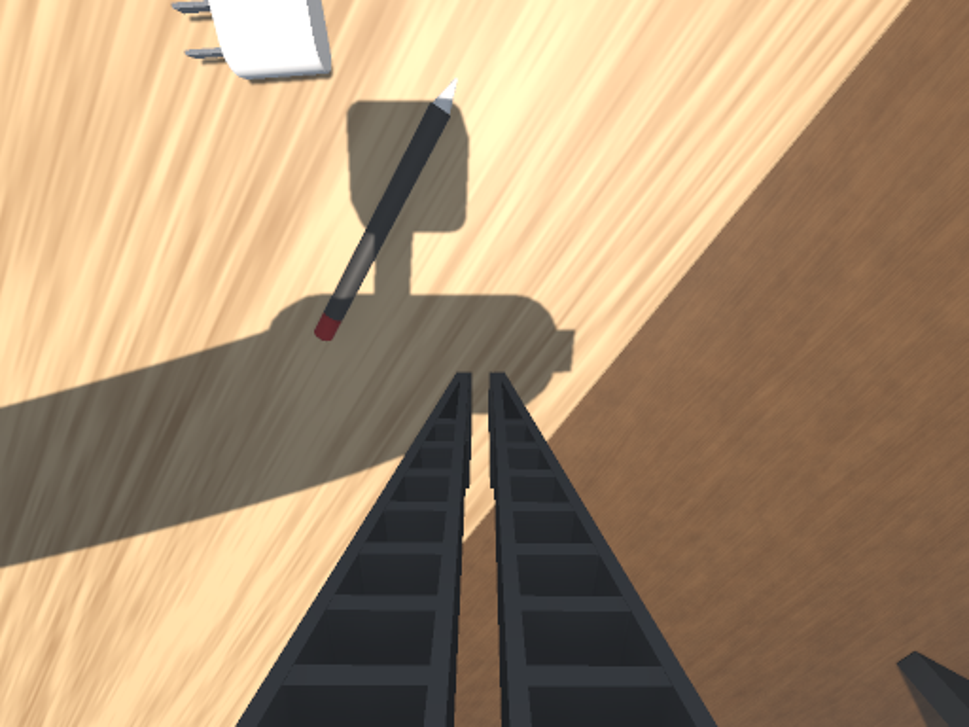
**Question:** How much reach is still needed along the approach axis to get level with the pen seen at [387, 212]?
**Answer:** 2.7 inches.

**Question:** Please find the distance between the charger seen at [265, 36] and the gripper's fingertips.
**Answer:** 5.1 inches.

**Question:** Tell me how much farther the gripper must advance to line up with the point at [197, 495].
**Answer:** 2.8 inches.

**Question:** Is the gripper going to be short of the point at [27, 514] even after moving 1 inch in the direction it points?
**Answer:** Yes.

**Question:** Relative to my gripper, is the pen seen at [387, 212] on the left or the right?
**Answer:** Left.

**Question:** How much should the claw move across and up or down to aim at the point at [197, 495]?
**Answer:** Left: 5.9 inches, down: 3.9 inches.

